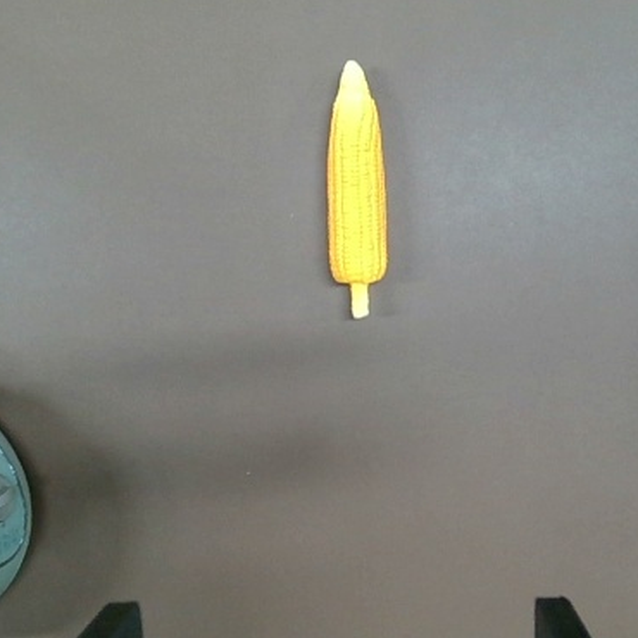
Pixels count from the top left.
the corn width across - 1.8 inches.
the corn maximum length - 8.1 inches.
